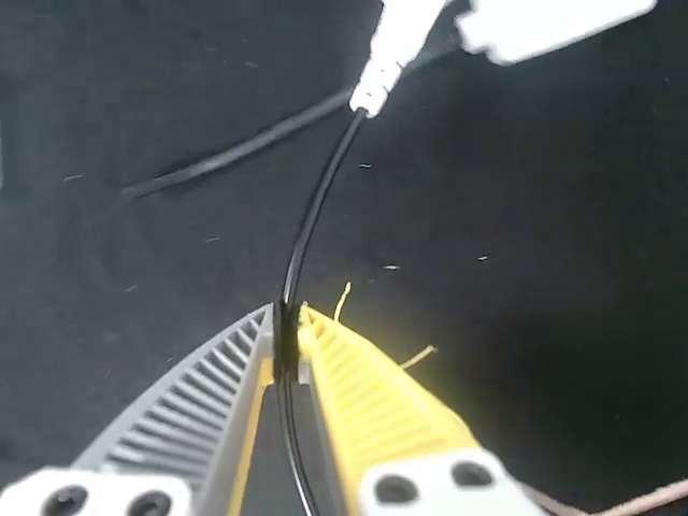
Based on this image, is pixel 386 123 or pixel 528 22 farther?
pixel 386 123

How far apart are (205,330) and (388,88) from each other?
12.2 centimetres

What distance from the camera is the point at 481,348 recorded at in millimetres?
198

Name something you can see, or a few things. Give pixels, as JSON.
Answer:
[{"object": "cord", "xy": [313, 204]}]

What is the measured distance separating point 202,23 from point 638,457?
0.244m

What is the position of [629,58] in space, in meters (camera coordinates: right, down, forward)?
(0.107, -0.069, 0.176)

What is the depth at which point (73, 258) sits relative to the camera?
206 millimetres

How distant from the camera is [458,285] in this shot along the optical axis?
194 millimetres

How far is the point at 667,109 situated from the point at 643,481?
14.8cm

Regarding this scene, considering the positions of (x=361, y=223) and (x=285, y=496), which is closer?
(x=361, y=223)

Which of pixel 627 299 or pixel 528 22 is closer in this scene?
pixel 528 22

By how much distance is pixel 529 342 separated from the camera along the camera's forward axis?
195 millimetres

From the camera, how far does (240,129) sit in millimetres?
191

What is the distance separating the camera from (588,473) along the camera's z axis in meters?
0.202

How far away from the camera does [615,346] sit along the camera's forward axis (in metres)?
0.192

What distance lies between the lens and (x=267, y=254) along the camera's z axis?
19.8 centimetres

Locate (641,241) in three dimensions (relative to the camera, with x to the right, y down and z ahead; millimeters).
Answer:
(117, -4, 185)

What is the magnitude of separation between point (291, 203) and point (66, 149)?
94 mm
